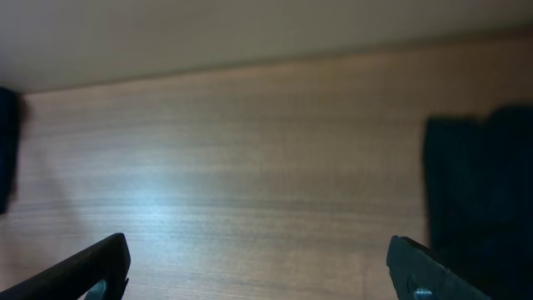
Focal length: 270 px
| the dark cloth seen at [478, 152] L-R distance from jaws | right 26.2 centimetres |
| the dark cloth seen at [478, 152] distance along gripper axis | 22.7 centimetres |
